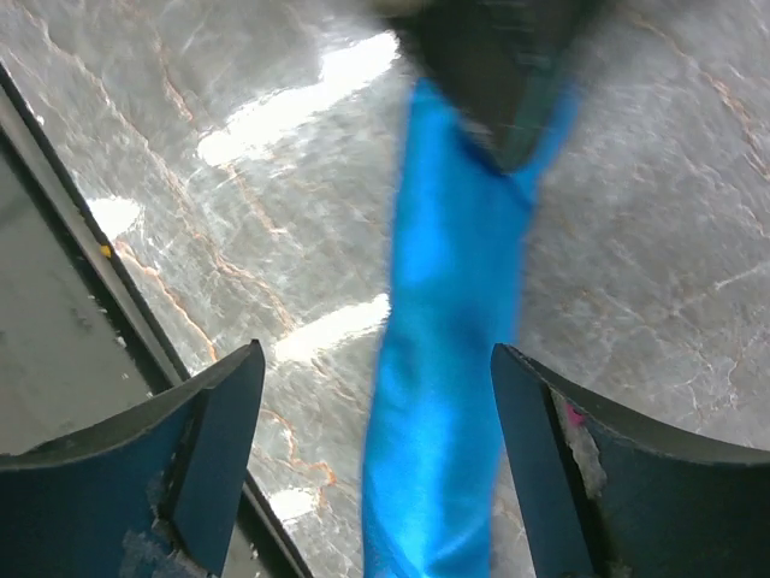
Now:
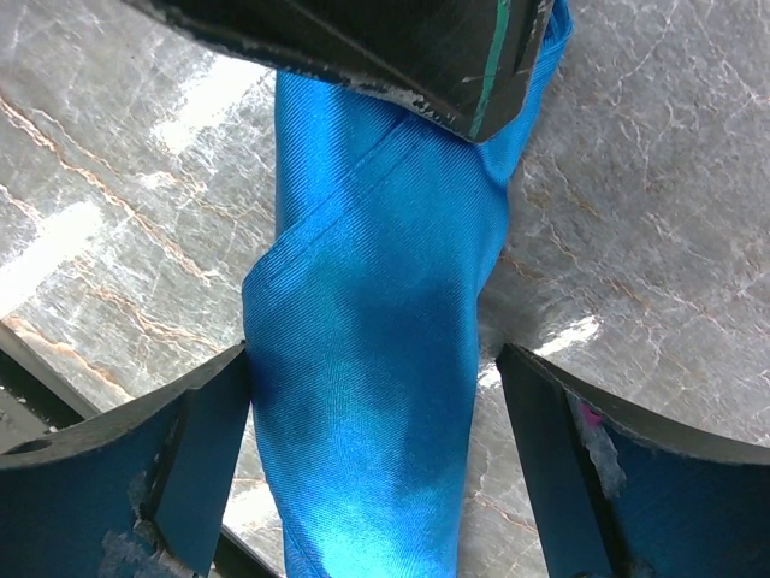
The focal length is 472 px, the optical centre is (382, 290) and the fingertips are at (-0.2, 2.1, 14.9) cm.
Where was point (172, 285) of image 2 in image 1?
[249, 235]
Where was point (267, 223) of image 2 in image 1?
[334, 199]
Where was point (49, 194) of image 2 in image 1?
[178, 150]
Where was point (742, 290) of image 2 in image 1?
[676, 311]
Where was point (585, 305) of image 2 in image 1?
[558, 303]
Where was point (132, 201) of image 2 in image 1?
[237, 166]
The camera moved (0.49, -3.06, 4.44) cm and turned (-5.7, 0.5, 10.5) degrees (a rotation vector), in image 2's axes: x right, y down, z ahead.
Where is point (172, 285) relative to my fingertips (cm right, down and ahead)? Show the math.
Same point in image 1: (249, 235)
Lens distortion: small
Corrected for the turn = (249, 235) rotated by (5.7, -0.5, -10.5) degrees = (230, 213)
Disparity in y = 213 - 285 = -72 px
Pixels from centre = 213 - 290 = -77 px
Depth = (focal length × move down - pixels from centre × move ahead) / disparity = (472 × (-3.06) - (-77) × 4.44) / (-72) = (-1444.32 - (-341.88)) / (-72) = -1102.44 / (-72) = 15.3 cm
Right of the camera = (x - centre x) × depth / focal length = (172 - 382) × 15.3 / 472 = -6.8 cm
Down from the camera = (y - centre y) × depth / focal length = (285 - 290) × 15.3 / 472 = -0.2 cm
Offset = (right, down, depth) - fingertips = (-6.8, -0.2, 15.3) - (-0.2, 2.1, 14.9) = (-6.6, -2.3, 0.4) cm
Between the fingers? no
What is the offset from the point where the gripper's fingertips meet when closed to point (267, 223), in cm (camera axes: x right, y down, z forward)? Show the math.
Same point in image 1: (334, 199)
Lens distortion: small
Corrected for the turn = (334, 199) rotated by (5.7, -0.5, -10.5) degrees = (308, 160)
Disparity in y = 160 - 223 = -63 px
Pixels from centre = 160 - 290 = -130 px
Depth = (focal length × move down - pixels from centre × move ahead) / disparity = (472 × (-3.06) - (-130) × 4.44) / (-63) = (-1444.32 - (-577.2)) / (-63) = -867.12 / (-63) = 13.8 cm
Right of the camera = (x - centre x) × depth / focal length = (267 - 382) × 13.8 / 472 = -3.4 cm
Down from the camera = (y - centre y) × depth / focal length = (223 - 290) × 13.8 / 472 = -2.0 cm
Offset = (right, down, depth) - fingertips = (-3.4, -2.0, 13.8) - (-0.2, 2.1, 14.9) = (-3.2, -4.1, -1.1) cm
Between the fingers? no
